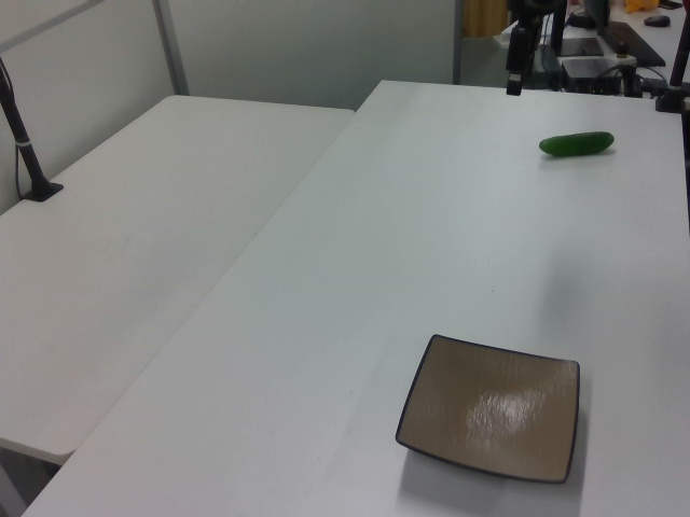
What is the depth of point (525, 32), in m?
0.939
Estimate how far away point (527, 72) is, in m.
1.077
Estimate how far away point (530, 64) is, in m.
1.067
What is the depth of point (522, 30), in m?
0.942
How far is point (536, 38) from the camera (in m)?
0.977
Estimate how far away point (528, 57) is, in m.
0.982
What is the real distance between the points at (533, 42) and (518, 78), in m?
0.054
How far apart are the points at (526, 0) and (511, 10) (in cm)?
2.8
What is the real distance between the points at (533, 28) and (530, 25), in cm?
1.5
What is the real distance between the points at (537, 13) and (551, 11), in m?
0.023
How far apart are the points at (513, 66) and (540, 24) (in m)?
0.092
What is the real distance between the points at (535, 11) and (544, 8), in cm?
1.4
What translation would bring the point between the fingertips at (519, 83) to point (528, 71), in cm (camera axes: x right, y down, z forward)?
2.3, -2.6, 2.6
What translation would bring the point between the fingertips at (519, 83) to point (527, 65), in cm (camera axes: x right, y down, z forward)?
2.0, -3.5, 2.1
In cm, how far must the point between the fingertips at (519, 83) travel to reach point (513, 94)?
4.9
